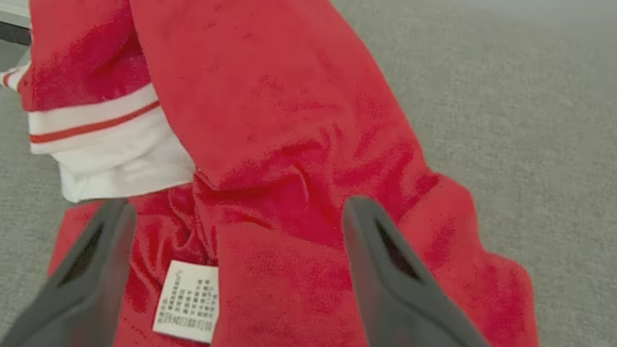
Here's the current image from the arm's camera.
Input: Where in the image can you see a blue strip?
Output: Blue strip not visible
Input: Where in the image do you see a white care label, and how far from the camera (in cm)?
Output: (x=187, y=302), 16 centimeters
Input: How far is the spot at (x=535, y=206) away from the spot at (x=434, y=103)? (Unit: cm) Roughly is fine.
Output: 6
